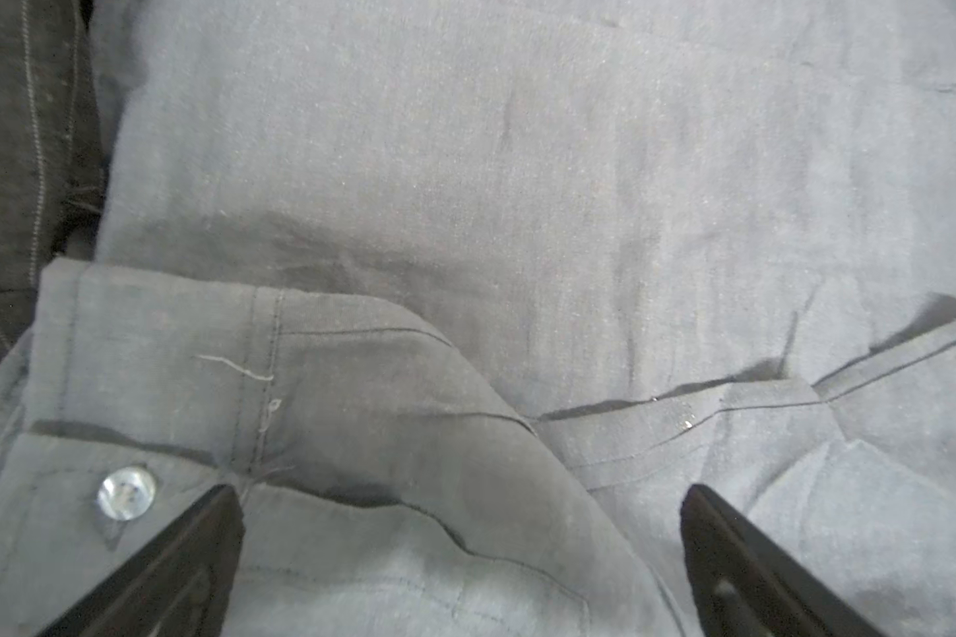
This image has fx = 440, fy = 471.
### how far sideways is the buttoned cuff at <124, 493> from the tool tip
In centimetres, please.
7.8 to the left

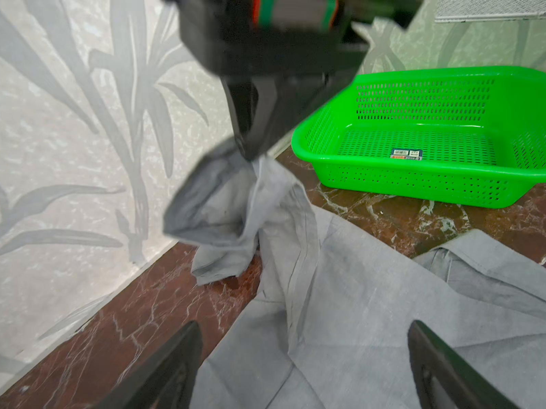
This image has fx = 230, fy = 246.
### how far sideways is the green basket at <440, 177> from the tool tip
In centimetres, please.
18.6 to the right

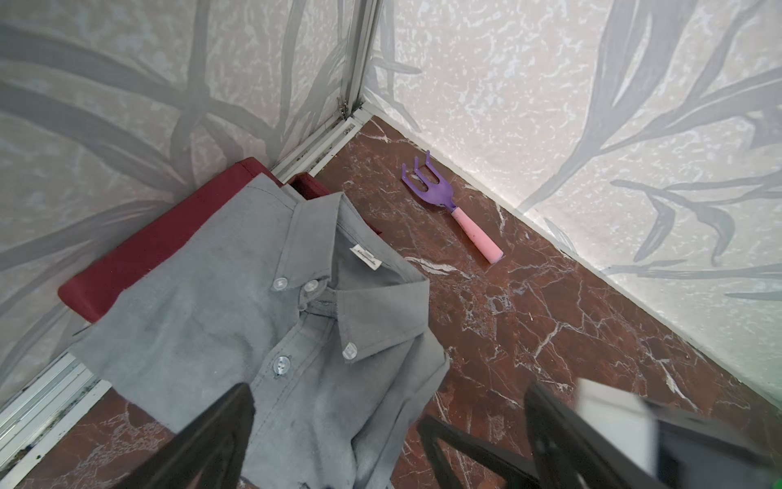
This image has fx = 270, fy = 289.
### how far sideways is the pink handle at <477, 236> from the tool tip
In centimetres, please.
14.7 to the right

